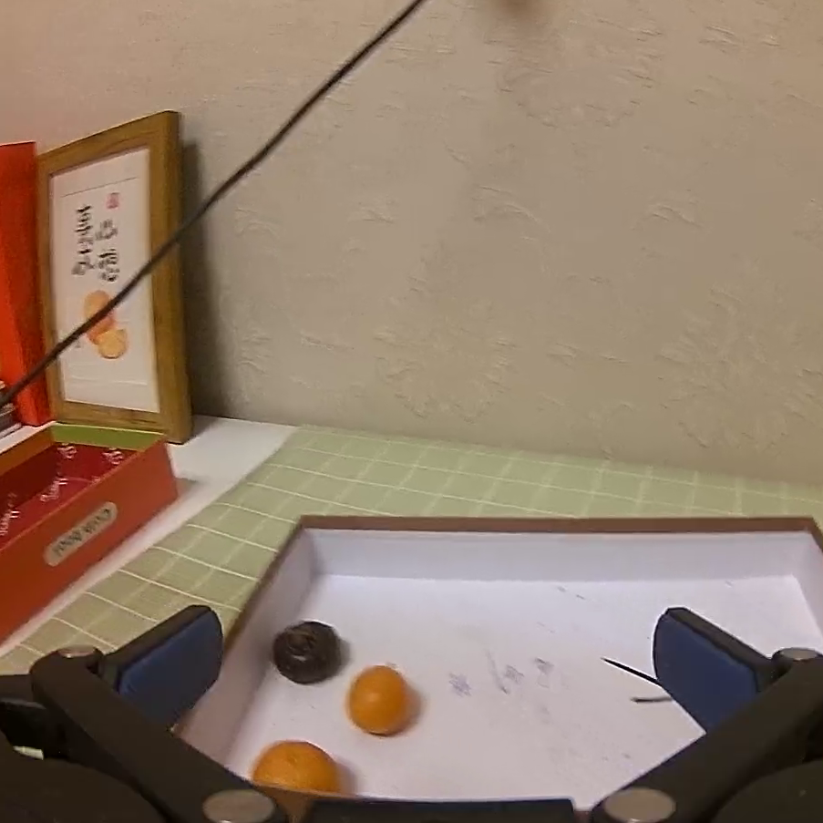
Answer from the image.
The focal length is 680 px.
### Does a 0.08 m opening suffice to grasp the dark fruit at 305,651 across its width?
Yep.

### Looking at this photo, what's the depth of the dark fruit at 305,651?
About 0.343 m.

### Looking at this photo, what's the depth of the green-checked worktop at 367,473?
About 0.562 m.

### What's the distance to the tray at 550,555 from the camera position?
About 0.409 m.

